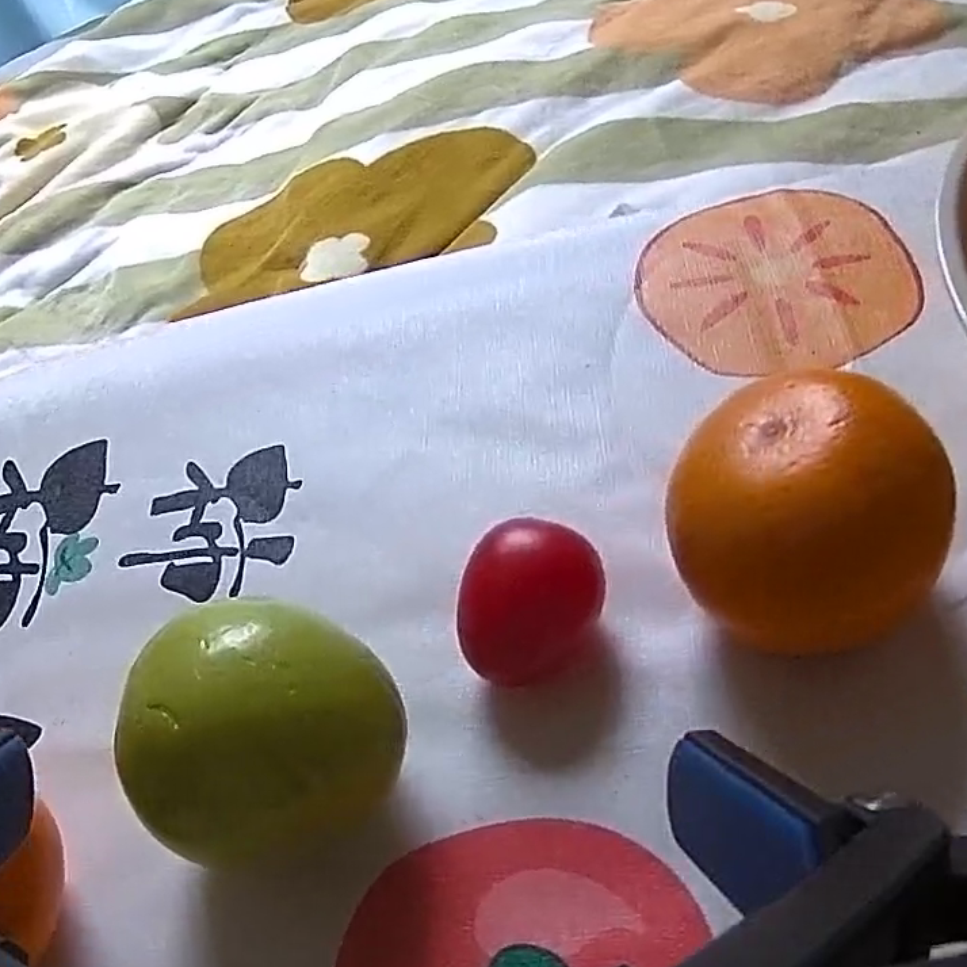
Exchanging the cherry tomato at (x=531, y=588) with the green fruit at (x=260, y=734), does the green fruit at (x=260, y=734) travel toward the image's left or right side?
right
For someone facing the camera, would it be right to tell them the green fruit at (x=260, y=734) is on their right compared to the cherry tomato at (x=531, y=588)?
yes
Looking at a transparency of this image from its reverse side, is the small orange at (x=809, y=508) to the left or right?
left
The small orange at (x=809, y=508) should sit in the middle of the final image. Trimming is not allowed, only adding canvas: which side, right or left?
right
